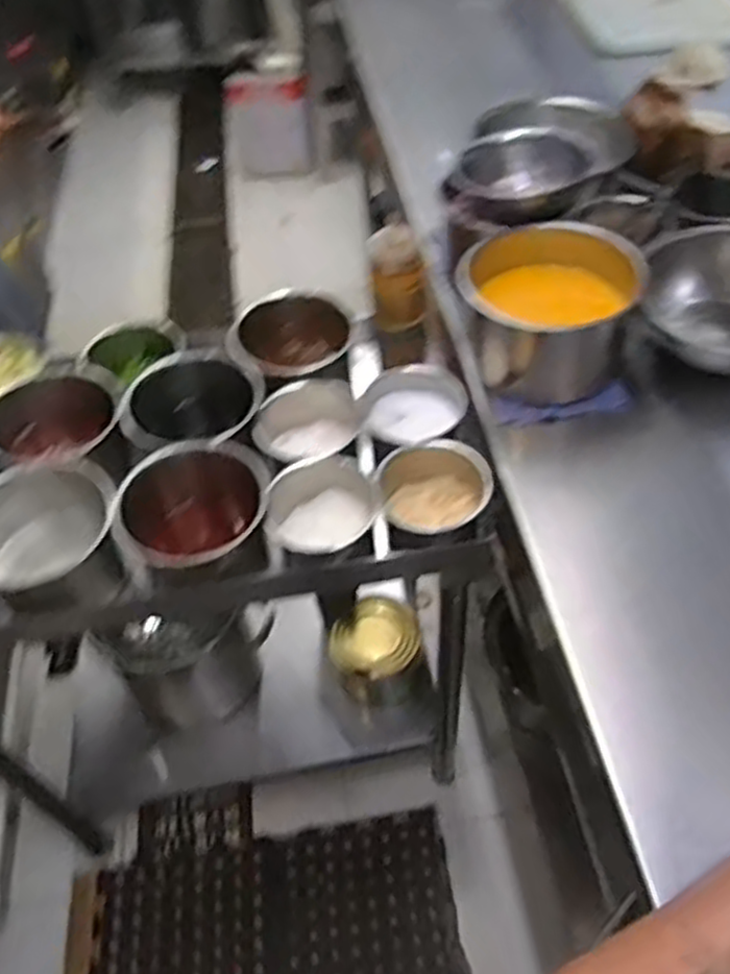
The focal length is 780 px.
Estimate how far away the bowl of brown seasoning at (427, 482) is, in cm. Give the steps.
Opposite edges: (376, 484), (494, 484)
Actual size ≈ 13.1 cm
Apparent size = 494 - 376 = 118 px
Depth = focal length · actual size / apparent size = 780 · 13.1 / 118 = 86.6 cm
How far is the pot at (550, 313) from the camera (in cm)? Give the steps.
Opposite edges: (453, 282), (646, 282)
Actual size ≈ 22.1 cm
Apparent size = 646 - 453 = 193 px
Depth = focal length · actual size / apparent size = 780 · 22.1 / 193 = 89.3 cm
